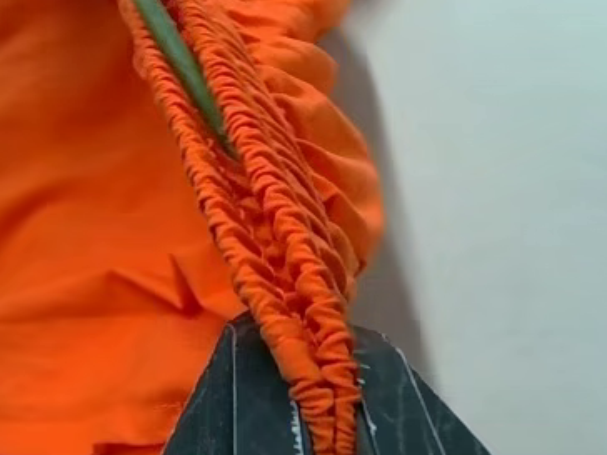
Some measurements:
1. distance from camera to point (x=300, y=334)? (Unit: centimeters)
Roughly 7.1 centimeters.
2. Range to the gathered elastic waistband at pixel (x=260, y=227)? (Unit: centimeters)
About 8.1 centimeters.
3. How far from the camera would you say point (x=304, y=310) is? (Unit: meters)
0.074 meters.
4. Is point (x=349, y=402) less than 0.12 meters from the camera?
yes
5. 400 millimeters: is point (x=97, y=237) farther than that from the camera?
no
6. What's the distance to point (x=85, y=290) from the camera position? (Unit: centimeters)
20.2 centimeters or so.
